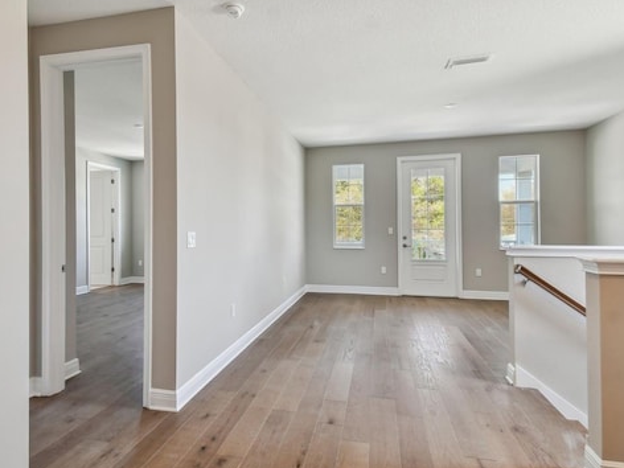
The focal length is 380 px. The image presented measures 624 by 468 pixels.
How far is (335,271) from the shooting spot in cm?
679

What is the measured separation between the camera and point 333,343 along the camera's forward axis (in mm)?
3884

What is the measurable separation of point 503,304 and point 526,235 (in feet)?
3.86

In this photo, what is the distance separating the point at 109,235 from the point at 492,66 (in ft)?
23.4

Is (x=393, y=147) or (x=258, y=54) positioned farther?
(x=393, y=147)

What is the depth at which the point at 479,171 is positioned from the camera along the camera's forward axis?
6.27 meters

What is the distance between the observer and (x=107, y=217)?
7.41m

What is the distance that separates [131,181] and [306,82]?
5487 mm

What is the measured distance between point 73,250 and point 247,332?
1.76m

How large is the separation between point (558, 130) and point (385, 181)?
2.62m

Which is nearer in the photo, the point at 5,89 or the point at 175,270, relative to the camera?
the point at 5,89

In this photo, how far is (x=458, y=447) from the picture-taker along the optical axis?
211cm

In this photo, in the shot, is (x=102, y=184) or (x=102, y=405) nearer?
(x=102, y=405)

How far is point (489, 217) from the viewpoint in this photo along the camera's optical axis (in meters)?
6.26

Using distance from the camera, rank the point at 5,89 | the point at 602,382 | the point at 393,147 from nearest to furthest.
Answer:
1. the point at 5,89
2. the point at 602,382
3. the point at 393,147

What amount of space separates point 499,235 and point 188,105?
5399 mm

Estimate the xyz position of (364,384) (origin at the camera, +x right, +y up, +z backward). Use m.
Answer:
(0.38, -1.13, -2.90)

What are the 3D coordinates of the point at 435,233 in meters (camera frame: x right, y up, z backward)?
(2.01, 0.02, -6.44)

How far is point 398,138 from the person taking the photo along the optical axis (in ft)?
20.4

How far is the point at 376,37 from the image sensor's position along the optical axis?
2.87 metres

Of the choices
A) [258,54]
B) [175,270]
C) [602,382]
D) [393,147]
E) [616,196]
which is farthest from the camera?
[393,147]

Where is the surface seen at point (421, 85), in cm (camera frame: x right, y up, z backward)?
(110, 152, -393)

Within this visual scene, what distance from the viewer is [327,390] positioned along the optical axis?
9.06 ft
